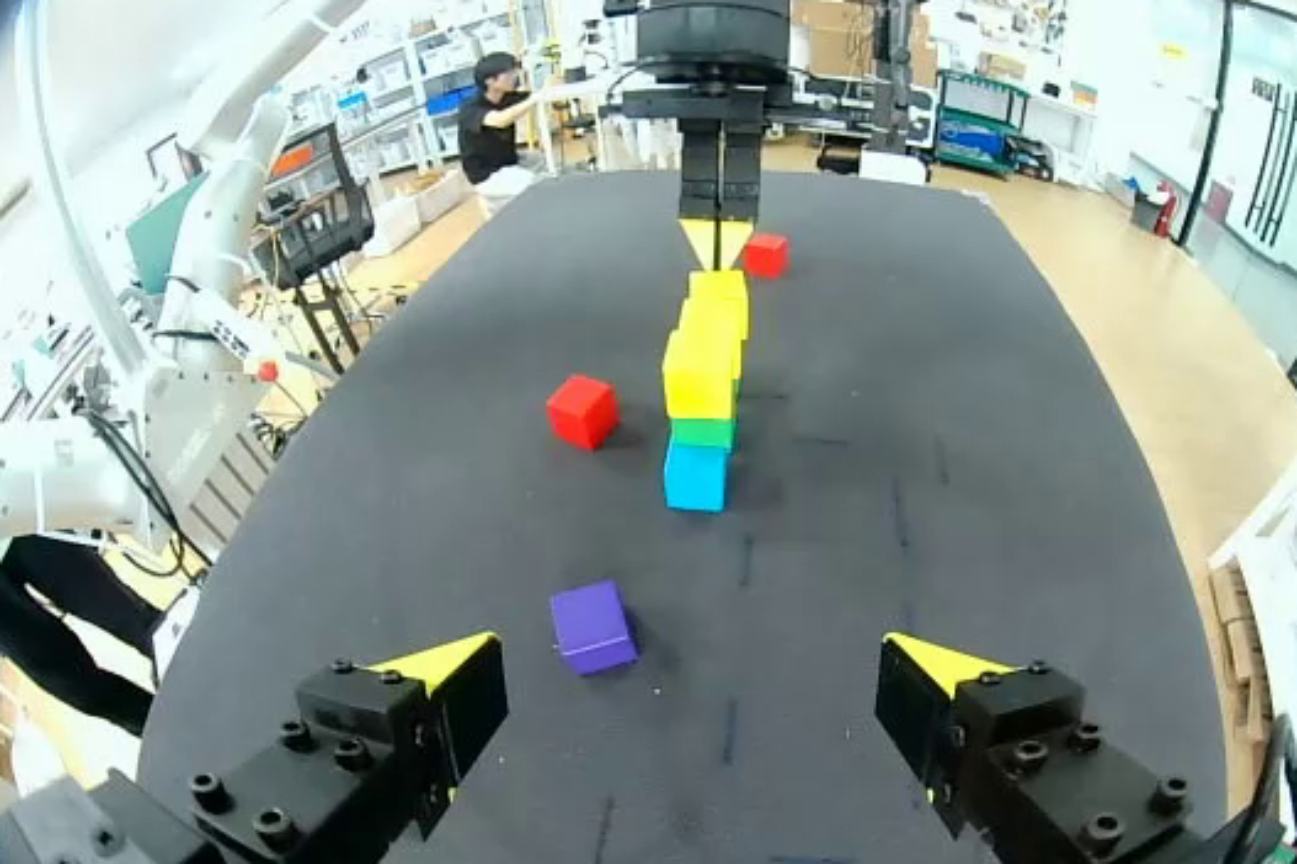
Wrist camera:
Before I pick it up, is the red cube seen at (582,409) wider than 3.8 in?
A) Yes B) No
B)
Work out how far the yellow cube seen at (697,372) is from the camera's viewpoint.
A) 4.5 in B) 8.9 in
B)
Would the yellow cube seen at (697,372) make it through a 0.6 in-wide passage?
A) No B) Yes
A)
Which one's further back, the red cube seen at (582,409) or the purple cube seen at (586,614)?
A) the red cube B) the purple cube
A)
